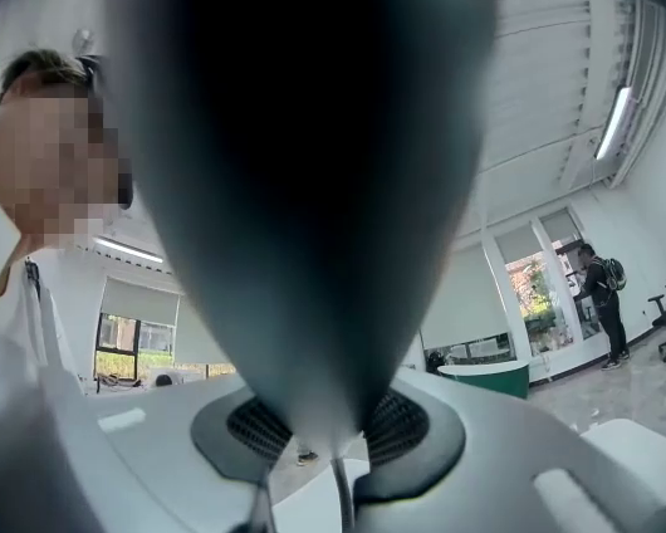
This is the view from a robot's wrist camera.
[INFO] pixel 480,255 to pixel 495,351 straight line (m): 1.66
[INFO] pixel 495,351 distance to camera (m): 2.39
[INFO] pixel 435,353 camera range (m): 2.90
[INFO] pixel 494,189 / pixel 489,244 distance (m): 1.04
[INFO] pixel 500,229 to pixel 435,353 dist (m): 2.47
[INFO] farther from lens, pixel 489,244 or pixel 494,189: pixel 489,244
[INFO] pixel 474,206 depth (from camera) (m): 2.49
